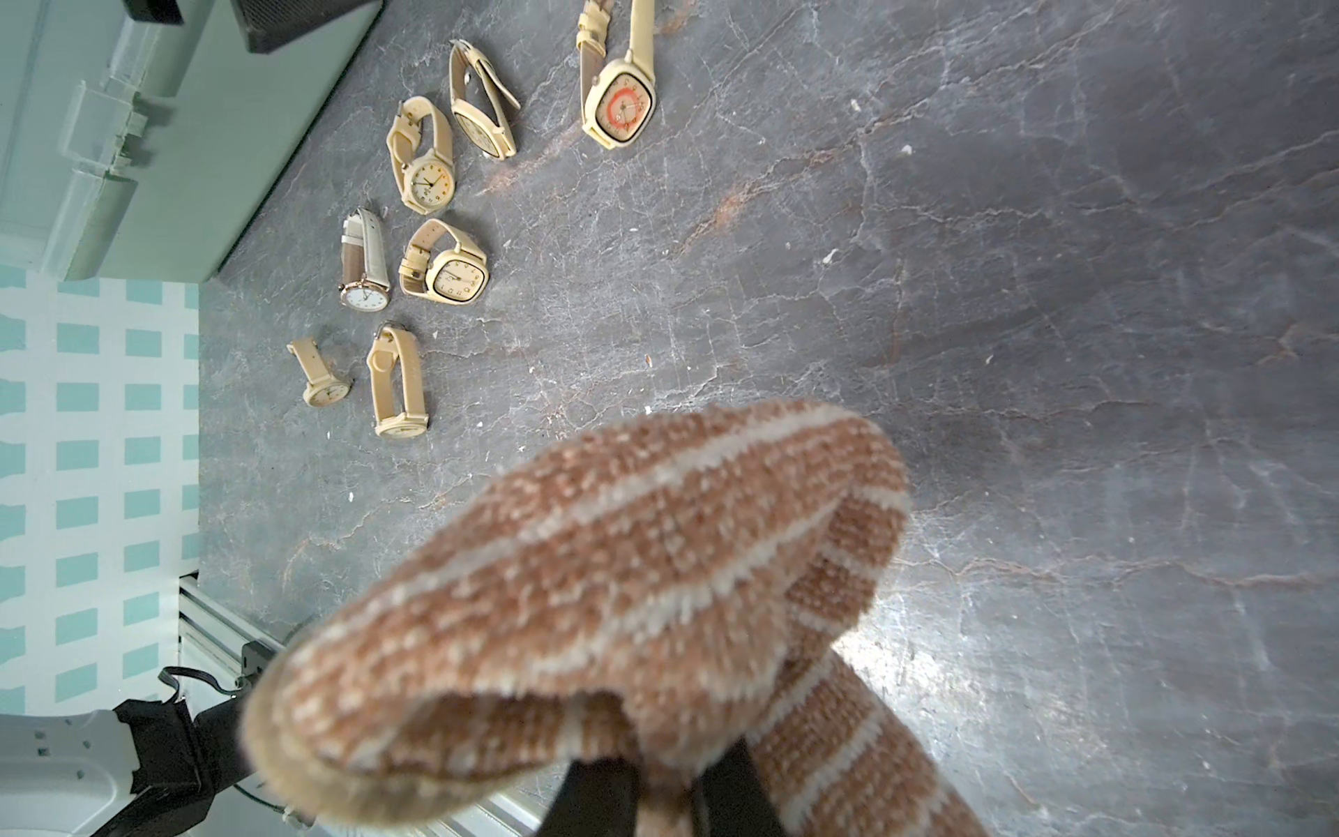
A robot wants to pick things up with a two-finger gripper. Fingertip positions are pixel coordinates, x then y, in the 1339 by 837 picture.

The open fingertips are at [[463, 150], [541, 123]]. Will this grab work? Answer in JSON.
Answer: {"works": true}

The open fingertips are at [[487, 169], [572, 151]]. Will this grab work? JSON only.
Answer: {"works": false, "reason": "slips"}

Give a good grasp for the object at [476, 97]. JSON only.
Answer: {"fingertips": [[476, 38], [492, 176]]}

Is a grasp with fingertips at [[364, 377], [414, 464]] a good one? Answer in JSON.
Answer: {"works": false, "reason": "slips"}

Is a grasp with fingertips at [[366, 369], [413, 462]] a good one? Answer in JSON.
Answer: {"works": false, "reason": "slips"}

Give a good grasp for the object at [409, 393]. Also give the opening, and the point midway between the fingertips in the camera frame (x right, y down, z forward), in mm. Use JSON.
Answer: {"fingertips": [[391, 322], [411, 444]], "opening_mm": 90, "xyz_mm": [-194, -17, 353]}

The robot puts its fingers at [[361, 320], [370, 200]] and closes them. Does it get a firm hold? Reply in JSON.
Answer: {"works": true}

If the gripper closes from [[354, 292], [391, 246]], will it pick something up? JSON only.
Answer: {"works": true}

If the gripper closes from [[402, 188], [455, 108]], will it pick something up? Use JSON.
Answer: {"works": true}

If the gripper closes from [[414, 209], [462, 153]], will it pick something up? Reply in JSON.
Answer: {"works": true}

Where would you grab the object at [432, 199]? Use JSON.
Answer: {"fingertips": [[414, 91], [456, 189]]}

